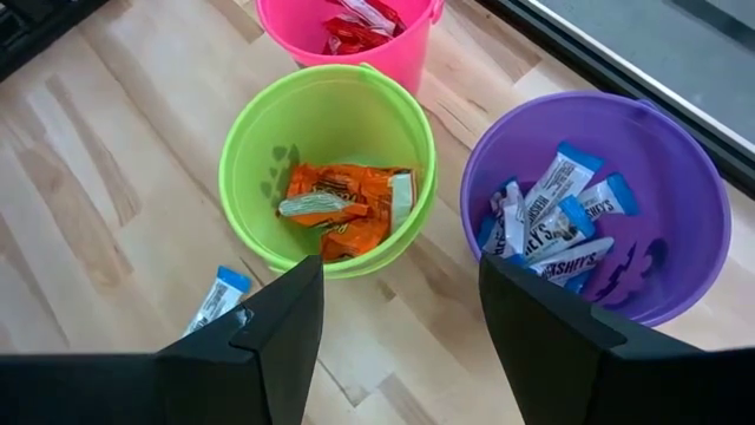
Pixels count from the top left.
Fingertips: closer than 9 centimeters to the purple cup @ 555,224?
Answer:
no
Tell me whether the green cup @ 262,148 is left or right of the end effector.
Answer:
left
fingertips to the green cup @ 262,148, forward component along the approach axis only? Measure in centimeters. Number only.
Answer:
20.2
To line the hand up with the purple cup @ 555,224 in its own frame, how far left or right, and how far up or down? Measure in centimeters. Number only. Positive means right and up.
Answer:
12.7, -5.8
